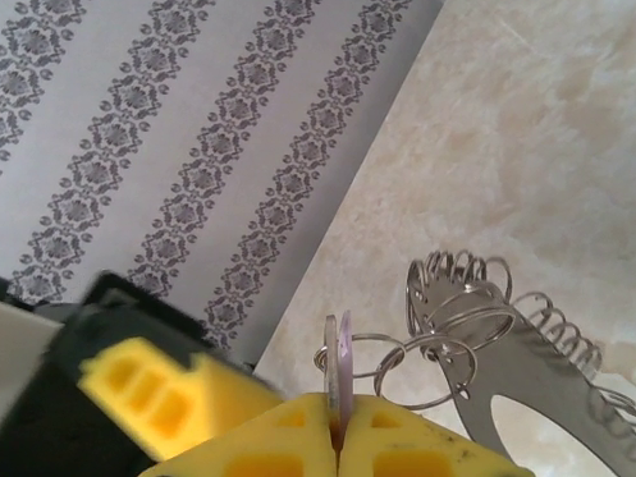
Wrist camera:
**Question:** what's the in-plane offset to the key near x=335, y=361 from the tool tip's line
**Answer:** left 0.001m, up 0.017m

